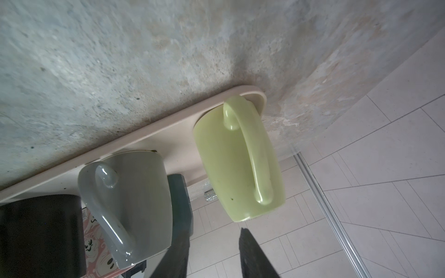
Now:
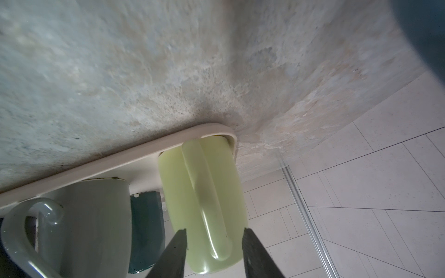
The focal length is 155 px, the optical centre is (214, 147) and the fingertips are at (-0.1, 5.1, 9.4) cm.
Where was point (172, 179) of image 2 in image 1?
[212, 140]
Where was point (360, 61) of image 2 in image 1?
[381, 14]
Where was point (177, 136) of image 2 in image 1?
[216, 97]
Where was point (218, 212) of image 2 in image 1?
[264, 153]
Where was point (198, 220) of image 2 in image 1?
[241, 170]
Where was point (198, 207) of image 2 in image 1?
[245, 152]
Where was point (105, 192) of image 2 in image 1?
[147, 163]
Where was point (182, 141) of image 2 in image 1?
[223, 100]
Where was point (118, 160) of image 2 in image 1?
[167, 122]
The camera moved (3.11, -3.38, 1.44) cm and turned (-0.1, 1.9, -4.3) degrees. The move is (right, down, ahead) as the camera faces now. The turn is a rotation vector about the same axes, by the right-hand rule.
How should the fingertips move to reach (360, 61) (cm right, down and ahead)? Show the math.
In image 1: (381, 14)
Lens distortion: small, but non-square pixels can throw off triangulation
Estimated depth ≈ 13.1 cm
Right of the camera ≈ 12.3 cm
Down from the camera ≈ -6.8 cm
From the fingertips = (right, down, depth) − fingertips = (12.3, -6.8, 13.1) − (-0.1, 5.1, 9.4) = (12.4, -11.9, 3.7) cm
Would closing now pinch that exact spot? no
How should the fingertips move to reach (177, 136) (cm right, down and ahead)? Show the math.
In image 1: (216, 97)
Lens distortion: small
Corrected for the turn = (216, 97) rotated by (0.1, -1.9, 4.3) degrees = (215, 97)
Shift in y = 97 − 136 = -39 px
Pixels from centre = 97 − 147 = -50 px
Depth = (focal length × move down − pixels from centre × move ahead) ÷ shift = (155 × (-3.38) − (-50) × 1.44) ÷ (-39) = (-523.9 − (-72)) ÷ (-39) = -451.9 ÷ (-39) = 11.6 cm
Right of the camera = (x − centre x) × depth ÷ focal length = (177 − 214) × 11.6 ÷ 155 = -2.8 cm
Down from the camera = (y − centre y) × depth ÷ focal length = (136 − 147) × 11.6 ÷ 155 = -0.8 cm
From the fingertips = (right, down, depth) − fingertips = (-2.8, -0.8, 11.6) − (-0.1, 5.1, 9.4) = (-2.7, -5.9, 2.2) cm
Would closing now pinch that exact spot? no
